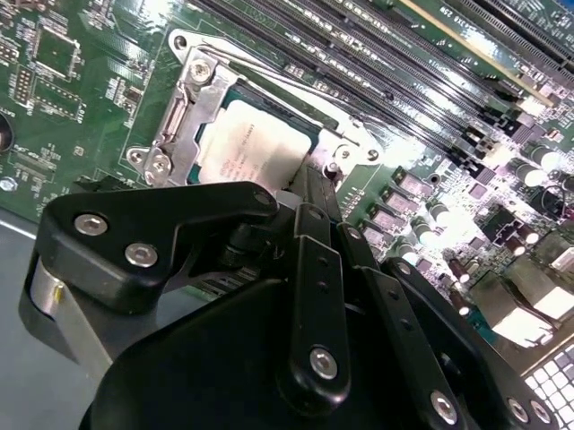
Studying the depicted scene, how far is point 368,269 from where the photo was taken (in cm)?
10.5

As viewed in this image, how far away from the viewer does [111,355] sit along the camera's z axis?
0.06 metres

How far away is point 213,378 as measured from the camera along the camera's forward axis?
0.199 ft

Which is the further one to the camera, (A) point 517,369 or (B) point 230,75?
(A) point 517,369

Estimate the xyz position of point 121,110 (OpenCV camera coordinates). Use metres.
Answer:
(-0.074, -0.045, 0.158)

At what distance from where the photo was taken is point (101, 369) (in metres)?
0.07

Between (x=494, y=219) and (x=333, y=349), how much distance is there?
0.14 meters

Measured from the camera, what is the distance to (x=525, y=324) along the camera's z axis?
0.17m

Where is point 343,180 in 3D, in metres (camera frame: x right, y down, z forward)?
(0.026, -0.014, 0.162)

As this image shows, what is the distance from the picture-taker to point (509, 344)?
0.18 metres

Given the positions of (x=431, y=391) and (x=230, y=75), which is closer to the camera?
(x=431, y=391)

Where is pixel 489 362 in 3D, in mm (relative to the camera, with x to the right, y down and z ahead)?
(54, 40, 93)

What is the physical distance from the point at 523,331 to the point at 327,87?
147 millimetres

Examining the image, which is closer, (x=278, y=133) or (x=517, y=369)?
(x=278, y=133)

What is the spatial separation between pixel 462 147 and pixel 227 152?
10.3 cm

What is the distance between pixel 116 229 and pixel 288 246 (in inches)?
1.87

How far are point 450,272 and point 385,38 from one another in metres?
0.12

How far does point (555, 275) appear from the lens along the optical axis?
6.59 inches

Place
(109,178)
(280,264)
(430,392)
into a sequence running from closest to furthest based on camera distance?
(430,392) → (280,264) → (109,178)

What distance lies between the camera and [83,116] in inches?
6.29

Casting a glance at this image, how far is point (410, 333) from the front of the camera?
8.4cm

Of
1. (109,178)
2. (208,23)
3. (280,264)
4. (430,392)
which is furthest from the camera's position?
(109,178)

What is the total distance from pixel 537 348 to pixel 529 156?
0.307 feet
